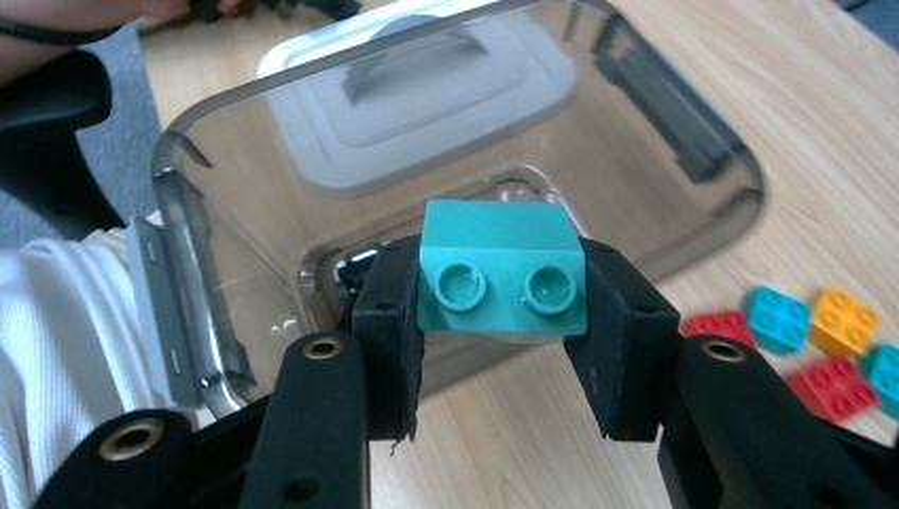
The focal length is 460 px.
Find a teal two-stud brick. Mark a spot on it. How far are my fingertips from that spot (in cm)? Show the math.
Where the fingertips would meet: pixel (485, 280), depth ≈ 11.2 cm
Teal two-stud brick: pixel (501, 253), depth ≈ 9.8 cm
Forward = object depth - fingertip depth = 9.8 - 11.2 = -1.4 cm
Right of the fingertips ≈ 0.2 cm
Down from the fingertips ≈ -0.7 cm
Distance = sqrt(forward^2 + right^2 + down^2) = sqrt((-1.4)^2 + 0.2^2 + (-0.7)^2) = 1.6 cm
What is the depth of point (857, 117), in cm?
37.1
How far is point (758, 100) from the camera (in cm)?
37.9
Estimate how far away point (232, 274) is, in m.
0.211
